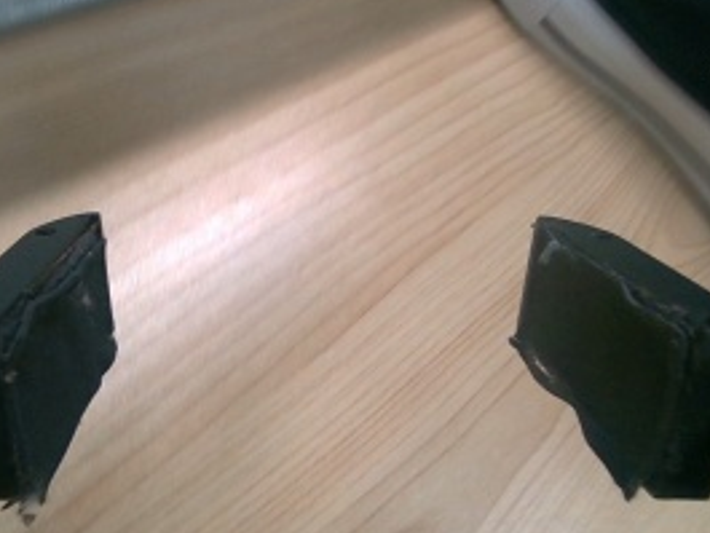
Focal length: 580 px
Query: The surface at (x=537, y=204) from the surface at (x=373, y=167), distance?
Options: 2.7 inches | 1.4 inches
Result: 2.7 inches
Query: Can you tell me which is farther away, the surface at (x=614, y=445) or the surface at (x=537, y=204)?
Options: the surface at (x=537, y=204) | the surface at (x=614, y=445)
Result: the surface at (x=537, y=204)
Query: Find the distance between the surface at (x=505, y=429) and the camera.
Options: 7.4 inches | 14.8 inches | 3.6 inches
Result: 7.4 inches
